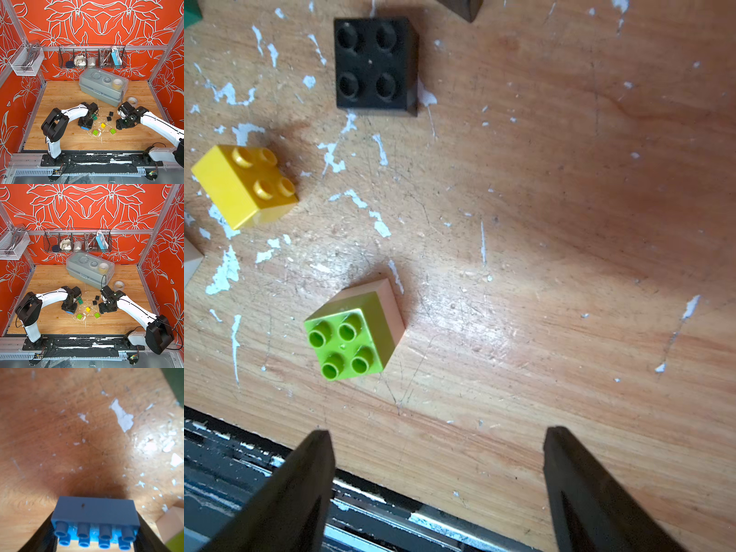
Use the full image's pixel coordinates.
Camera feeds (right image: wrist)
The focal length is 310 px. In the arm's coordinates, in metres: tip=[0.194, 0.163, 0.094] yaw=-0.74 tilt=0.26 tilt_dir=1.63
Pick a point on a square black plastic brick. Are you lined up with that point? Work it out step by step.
Square black plastic brick: pixel (376, 65)
Spot straight below the gripper: (468, 322)
Gap right in the picture: about -0.039 m
Gap up in the picture: about 0.116 m
Picture right, in the arm's axes = (cos(yaw), sin(yaw)) = (cos(-0.74), sin(-0.74)) = (0.738, -0.674)
Picture up, in the arm's axes = (-sin(yaw), cos(yaw)) = (0.674, 0.738)
Move = gap right * picture right + gap up * picture up = -0.039 * (0.738, -0.674) + 0.116 * (0.674, 0.738) = (0.049, 0.112) m
New position = tip + move = (0.194, 0.163) + (0.049, 0.112) = (0.243, 0.275) m
Distance to move = sqrt(0.049^2 + 0.112^2) = 0.122 m
Lined up (within 0.02 m)? 0.122 >= 0.02, so no
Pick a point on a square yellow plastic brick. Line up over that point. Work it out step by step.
Square yellow plastic brick: pixel (246, 183)
Spot straight below the gripper: (468, 322)
Gap right in the picture: about -0.102 m
Gap up in the picture: about 0.071 m
Picture right, in the arm's axes = (cos(yaw), sin(yaw)) = (cos(-0.74), sin(-0.74)) = (0.738, -0.674)
Picture up, in the arm's axes = (-sin(yaw), cos(yaw)) = (0.674, 0.738)
Move = gap right * picture right + gap up * picture up = -0.102 * (0.738, -0.674) + 0.071 * (0.674, 0.738) = (-0.027, 0.121) m
New position = tip + move = (0.194, 0.163) + (-0.027, 0.121) = (0.167, 0.284) m
Distance to move = sqrt((-0.027)^2 + 0.121^2) = 0.124 m
Lined up before moving (within 0.02 m)? 0.124 >= 0.02, so no
